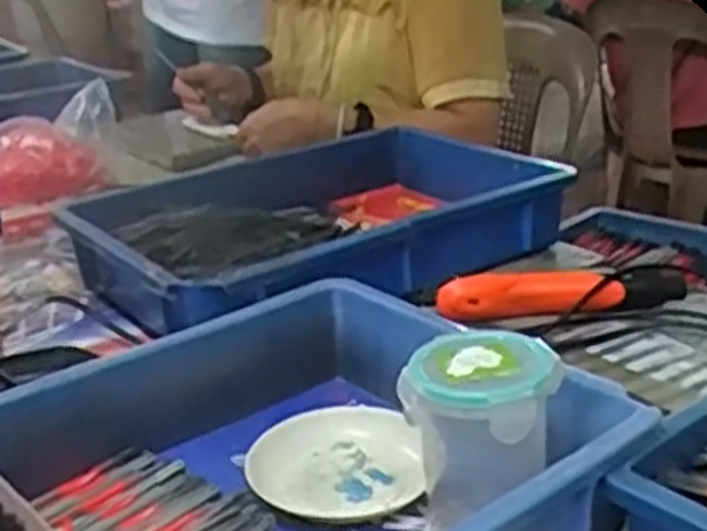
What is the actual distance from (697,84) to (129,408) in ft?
5.739

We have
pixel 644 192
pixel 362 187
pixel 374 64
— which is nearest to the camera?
pixel 362 187

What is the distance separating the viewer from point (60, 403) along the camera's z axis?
1.996ft

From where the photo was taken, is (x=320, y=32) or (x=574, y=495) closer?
(x=574, y=495)

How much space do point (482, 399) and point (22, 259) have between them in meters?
0.674

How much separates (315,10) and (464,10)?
21.5 cm

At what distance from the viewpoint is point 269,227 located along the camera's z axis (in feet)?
3.246

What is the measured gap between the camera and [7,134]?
1.194 m

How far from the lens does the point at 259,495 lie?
1.921ft

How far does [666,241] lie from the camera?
133.8cm

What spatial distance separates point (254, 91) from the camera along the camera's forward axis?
1454 millimetres

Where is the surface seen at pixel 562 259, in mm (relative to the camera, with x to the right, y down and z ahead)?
(202, -6, 970)

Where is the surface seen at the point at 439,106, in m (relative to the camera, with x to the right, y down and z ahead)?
(0.109, -0.202, 1.276)

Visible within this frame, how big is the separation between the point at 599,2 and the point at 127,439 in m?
1.729

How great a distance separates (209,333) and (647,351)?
0.340 m

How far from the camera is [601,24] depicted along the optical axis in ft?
6.943

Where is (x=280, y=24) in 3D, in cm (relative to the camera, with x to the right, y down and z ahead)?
(-10.3, -34.1, 142.7)

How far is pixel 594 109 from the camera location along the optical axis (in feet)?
7.447

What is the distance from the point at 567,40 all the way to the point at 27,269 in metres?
0.916

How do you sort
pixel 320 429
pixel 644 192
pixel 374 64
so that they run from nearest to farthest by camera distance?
pixel 320 429
pixel 374 64
pixel 644 192

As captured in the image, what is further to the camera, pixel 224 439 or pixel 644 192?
pixel 644 192

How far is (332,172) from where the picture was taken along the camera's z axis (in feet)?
3.765
